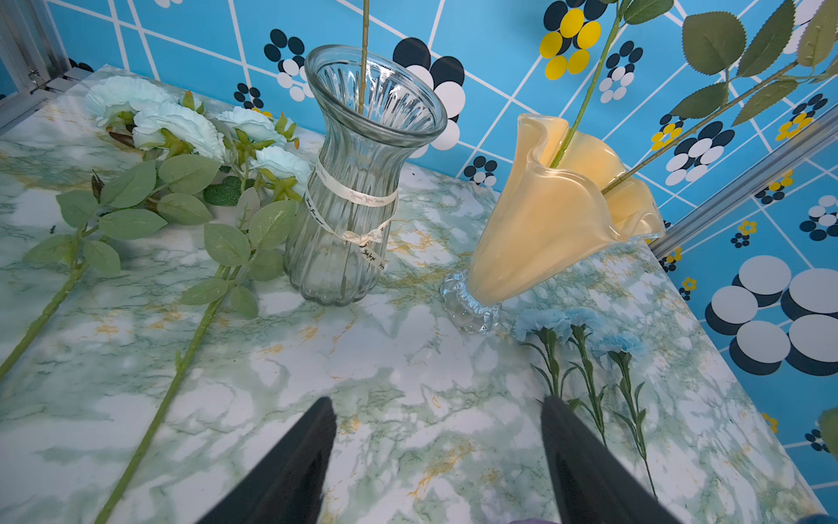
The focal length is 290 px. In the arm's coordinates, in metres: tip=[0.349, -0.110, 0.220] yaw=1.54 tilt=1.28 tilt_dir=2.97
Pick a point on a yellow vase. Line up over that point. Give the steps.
Yellow vase: at (554, 221)
Going straight down, the gripper lands at: (322, 496)
Offset right in the picture ≈ 0.114 m
Offset up in the picture ≈ 0.152 m
Picture right, in the arm's axes = (cos(yaw), sin(yaw)) = (cos(1.54), sin(1.54)) = (0.031, 1.000)
Picture up, in the arm's axes = (-sin(yaw), cos(yaw)) = (-1.000, 0.031)
Move = offset right × picture right + offset up × picture up = 0.114 × (0.031, 1.000) + 0.152 × (-1.000, 0.031) = (-0.148, 0.119) m
Target = tip + move = (0.349, -0.110) + (-0.148, 0.119) = (0.201, 0.009) m
Length of the move = √((-0.148)² + 0.119²) = 0.190 m
Already lined up (within 0.02 m)? 0.190 ≥ 0.02, so no
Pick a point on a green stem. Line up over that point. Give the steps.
Green stem: at (615, 28)
Going straight down, the gripper lands at: (322, 496)
Offset right in the picture ≈ 0.154 m
Offset up in the picture ≈ 0.324 m
Picture right, in the arm's axes = (cos(yaw), sin(yaw)) = (cos(1.54), sin(1.54)) = (0.031, 1.000)
Picture up, in the arm's axes = (-sin(yaw), cos(yaw)) = (-1.000, 0.031)
Move = offset right × picture right + offset up × picture up = 0.154 × (0.031, 1.000) + 0.324 × (-1.000, 0.031) = (-0.319, 0.164) m
Target = tip + move = (0.349, -0.110) + (-0.319, 0.164) = (0.030, 0.054) m
Length of the move = √((-0.319)² + 0.164²) = 0.359 m
Already lined up (within 0.02 m)? 0.359 ≥ 0.02, so no
